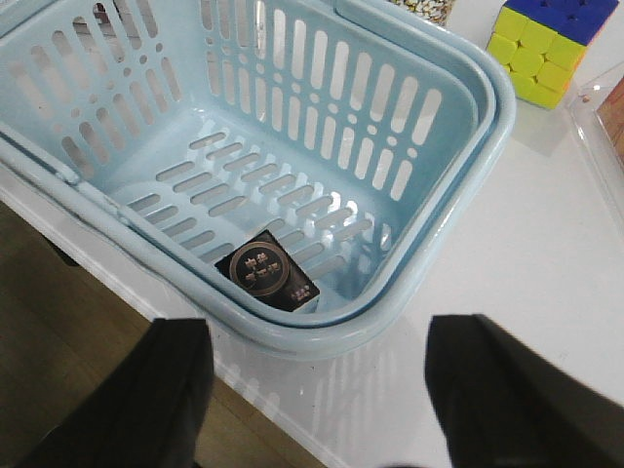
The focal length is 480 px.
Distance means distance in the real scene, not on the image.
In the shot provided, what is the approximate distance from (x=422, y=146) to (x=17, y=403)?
1.186 metres

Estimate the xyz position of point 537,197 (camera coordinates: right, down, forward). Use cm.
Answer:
(22.5, -2.5, 47.5)

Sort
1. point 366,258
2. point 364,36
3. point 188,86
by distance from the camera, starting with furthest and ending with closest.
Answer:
point 188,86, point 366,258, point 364,36

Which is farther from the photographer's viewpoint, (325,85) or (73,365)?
(73,365)

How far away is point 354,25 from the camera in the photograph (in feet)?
1.091

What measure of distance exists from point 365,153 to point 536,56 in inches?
8.68

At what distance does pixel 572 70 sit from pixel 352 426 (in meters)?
0.394

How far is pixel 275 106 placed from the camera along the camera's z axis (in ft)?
1.447

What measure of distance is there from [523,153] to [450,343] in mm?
454

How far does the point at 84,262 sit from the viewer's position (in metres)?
0.424

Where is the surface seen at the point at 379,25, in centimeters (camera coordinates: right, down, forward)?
(4.7, -13.1, 32.1)

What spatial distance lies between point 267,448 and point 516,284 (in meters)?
0.824

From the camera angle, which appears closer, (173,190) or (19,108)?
(19,108)

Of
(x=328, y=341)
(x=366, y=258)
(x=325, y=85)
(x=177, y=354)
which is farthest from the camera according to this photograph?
(x=366, y=258)

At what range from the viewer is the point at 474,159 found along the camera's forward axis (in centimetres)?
26.4

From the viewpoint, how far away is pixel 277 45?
1.266ft

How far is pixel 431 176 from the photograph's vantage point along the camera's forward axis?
0.368 m

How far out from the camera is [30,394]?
1141 millimetres

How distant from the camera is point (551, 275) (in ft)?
1.428

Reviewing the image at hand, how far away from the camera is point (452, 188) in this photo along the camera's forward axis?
25.5 centimetres

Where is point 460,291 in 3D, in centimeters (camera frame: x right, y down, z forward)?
(13.4, 6.0, 42.4)

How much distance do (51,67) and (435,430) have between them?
15.42 inches
